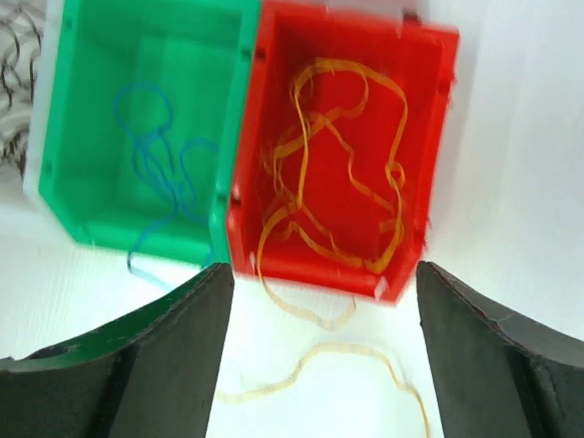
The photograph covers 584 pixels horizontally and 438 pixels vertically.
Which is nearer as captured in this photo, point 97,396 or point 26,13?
point 97,396

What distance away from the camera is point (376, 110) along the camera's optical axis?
32.7 centimetres

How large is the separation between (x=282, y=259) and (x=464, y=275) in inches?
5.67

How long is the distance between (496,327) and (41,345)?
39.1 cm

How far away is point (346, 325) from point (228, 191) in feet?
0.489

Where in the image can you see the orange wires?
(345,204)

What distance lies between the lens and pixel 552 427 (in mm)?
57

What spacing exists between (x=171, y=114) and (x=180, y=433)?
0.949ft

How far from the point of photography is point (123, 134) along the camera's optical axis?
1.143ft

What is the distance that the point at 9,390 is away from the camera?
49 millimetres

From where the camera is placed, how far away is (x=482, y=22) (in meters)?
0.318

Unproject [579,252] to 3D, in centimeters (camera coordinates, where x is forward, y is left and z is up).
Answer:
(31.6, -22.2, -2.6)

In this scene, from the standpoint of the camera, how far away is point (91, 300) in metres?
0.367

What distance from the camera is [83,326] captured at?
0.369 meters

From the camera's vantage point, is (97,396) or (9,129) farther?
(9,129)

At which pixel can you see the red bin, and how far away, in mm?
[435,149], 255 mm

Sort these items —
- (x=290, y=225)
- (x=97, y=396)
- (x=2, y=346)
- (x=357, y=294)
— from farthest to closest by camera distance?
(x=2, y=346)
(x=290, y=225)
(x=357, y=294)
(x=97, y=396)

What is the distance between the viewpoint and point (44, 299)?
1.221 feet

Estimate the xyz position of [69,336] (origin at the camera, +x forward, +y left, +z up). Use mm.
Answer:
(371, 183, -97)
